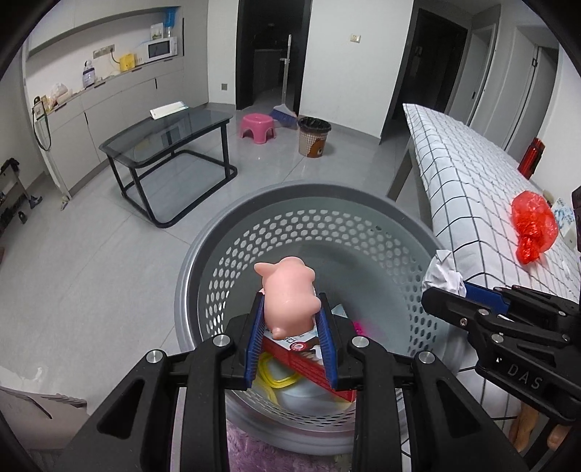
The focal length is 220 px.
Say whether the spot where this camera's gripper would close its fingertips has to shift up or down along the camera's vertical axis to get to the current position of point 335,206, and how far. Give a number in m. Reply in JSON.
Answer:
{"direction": "up", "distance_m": 0.080}

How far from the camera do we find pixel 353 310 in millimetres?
363

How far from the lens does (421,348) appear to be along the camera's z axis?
0.191 meters

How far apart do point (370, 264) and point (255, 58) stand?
115.81 inches

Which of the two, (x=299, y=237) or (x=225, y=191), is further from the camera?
(x=225, y=191)

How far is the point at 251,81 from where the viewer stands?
2.223 metres

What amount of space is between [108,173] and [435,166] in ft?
7.320

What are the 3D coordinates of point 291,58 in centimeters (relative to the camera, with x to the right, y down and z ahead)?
(-0.3, -190.9, 171.2)

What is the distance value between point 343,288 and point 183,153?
5.875 feet

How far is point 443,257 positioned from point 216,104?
3072mm

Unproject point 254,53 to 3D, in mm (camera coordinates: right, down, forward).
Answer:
(-447, -2297, 1940)

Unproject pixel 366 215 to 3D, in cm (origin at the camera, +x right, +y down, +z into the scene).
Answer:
(9.2, -3.4, 26.1)

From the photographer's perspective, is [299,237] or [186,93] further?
[186,93]

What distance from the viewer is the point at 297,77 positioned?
5.968 feet

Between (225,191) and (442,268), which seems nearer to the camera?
(442,268)

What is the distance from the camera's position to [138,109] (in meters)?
1.484

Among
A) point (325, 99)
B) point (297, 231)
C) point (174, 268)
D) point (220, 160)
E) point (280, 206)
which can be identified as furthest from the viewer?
point (325, 99)

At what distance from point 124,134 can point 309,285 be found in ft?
5.085

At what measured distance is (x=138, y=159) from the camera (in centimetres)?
78.6

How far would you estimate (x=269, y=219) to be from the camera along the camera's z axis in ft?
0.843

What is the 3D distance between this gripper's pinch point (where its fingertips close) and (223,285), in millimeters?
127

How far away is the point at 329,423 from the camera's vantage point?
13.7 centimetres

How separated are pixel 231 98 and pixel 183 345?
114.71 inches

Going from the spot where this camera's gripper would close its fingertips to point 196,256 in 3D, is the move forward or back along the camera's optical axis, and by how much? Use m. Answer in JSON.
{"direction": "forward", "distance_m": 0.045}

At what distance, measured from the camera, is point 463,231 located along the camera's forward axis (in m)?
0.212

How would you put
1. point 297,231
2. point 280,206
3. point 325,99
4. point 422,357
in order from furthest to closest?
point 325,99 → point 297,231 → point 280,206 → point 422,357

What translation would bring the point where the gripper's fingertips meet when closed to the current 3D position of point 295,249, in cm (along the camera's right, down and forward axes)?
(0.6, -2.6, 18.2)
